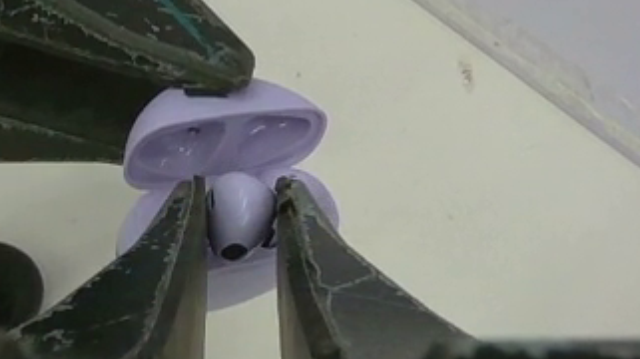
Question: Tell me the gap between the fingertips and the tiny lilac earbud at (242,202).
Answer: 2 millimeters

